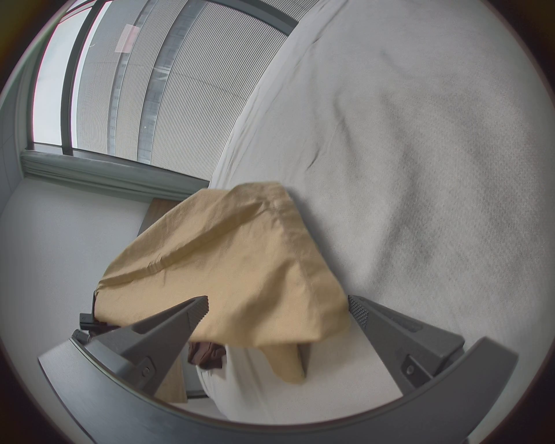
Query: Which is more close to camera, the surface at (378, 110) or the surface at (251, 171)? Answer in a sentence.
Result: Of the surface at (251, 171) and the surface at (378, 110), the one nearer the lens is the surface at (378, 110).
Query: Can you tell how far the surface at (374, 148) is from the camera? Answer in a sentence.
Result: The camera sees the surface at (374, 148) at a depth of 103 millimeters.
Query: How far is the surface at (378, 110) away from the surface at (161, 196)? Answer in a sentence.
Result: The estimated distance from the surface at (161, 196) to the surface at (378, 110) is 1558 millimeters.
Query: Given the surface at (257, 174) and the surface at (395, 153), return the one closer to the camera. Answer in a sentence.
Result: The nearer to the camera, of the surface at (257, 174) and the surface at (395, 153), is the surface at (395, 153).
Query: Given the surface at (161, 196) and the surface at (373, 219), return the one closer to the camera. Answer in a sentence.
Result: Between the surface at (161, 196) and the surface at (373, 219), the one that comes first in depth is the surface at (373, 219).
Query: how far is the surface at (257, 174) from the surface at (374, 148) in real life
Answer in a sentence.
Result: The distance of the surface at (374, 148) from the surface at (257, 174) is about 235 millimeters.
